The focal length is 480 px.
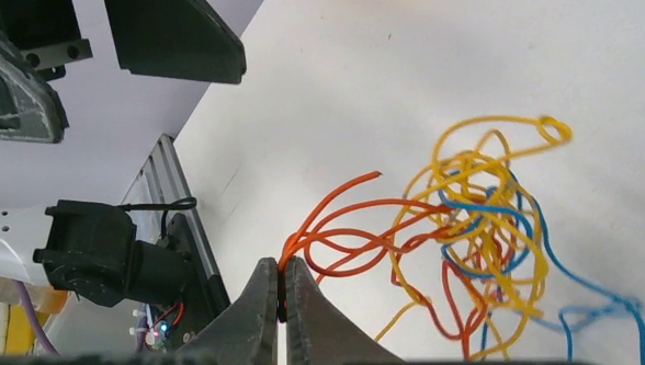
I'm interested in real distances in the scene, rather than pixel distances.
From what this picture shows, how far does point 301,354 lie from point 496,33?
318mm

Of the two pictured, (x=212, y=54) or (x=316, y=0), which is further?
(x=316, y=0)

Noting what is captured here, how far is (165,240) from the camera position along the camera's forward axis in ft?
1.892

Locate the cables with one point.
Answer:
(481, 205)

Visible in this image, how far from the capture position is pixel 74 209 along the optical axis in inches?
17.36

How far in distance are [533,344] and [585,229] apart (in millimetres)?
64

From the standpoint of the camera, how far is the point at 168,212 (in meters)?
0.618

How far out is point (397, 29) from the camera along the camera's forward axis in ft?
1.373

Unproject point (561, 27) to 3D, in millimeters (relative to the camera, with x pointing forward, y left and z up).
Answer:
(303, -144, 94)

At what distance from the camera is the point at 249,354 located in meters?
0.073

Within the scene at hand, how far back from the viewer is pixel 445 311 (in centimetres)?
28.3

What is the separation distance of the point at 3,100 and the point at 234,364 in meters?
0.120

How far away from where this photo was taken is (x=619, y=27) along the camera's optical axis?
277mm

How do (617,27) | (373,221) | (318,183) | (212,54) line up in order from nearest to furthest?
(212,54), (617,27), (373,221), (318,183)

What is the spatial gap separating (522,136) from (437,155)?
0.058 metres

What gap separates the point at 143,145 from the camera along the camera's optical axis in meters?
0.755

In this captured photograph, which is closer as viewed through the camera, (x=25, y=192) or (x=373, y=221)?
(x=373, y=221)

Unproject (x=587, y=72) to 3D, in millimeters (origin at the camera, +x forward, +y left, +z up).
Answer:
(279, -148, 61)
